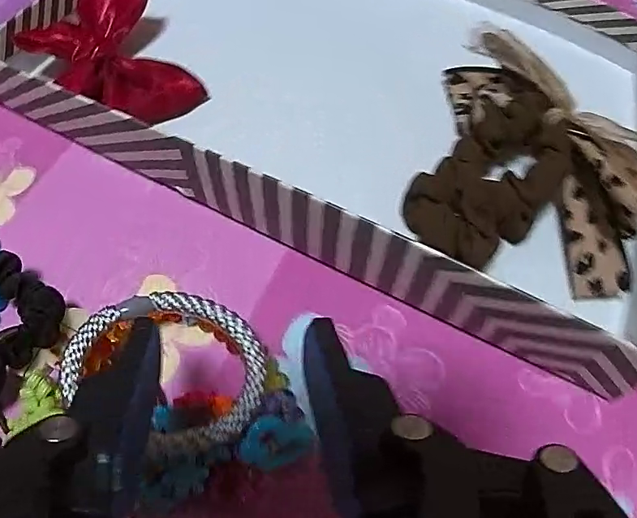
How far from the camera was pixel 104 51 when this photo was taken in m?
0.22

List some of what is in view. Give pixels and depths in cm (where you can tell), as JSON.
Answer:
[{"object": "striped box", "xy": [268, 199], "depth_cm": 16.3}, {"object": "woven silver-white bangle", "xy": [243, 329]}]

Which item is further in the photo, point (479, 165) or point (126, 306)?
point (479, 165)

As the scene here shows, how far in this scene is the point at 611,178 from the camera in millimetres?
162

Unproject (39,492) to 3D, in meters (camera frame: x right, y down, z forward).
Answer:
(-0.038, 0.035, 0.059)

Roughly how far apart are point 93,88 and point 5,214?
71 mm

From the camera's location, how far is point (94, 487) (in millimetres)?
68

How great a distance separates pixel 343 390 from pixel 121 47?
0.24m

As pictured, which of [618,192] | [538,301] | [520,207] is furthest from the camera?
[520,207]

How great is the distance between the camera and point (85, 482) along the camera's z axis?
0.223 feet

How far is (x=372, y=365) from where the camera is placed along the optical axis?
0.16 m

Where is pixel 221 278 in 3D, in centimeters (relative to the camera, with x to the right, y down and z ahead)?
(-3.4, 0.7, 17.8)

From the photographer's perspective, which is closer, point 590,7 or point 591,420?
point 591,420

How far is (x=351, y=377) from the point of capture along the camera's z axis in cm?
9.9

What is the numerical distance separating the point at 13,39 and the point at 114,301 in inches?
6.18

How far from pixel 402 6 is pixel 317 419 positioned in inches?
10.32

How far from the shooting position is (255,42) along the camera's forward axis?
9.93 inches

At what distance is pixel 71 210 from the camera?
0.623 ft
